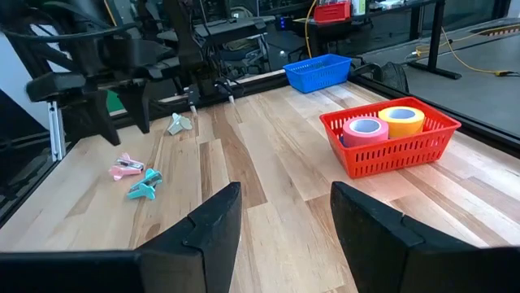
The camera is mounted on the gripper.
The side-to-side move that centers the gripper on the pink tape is 13 cm right.
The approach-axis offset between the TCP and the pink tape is 26 cm.
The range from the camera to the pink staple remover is 48 cm.
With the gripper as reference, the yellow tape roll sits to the right.
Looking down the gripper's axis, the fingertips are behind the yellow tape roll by 27 cm.
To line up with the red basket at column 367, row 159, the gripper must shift right.
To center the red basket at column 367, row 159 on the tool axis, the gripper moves 12 cm right and 8 cm down.
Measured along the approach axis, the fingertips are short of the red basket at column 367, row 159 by 22 cm.
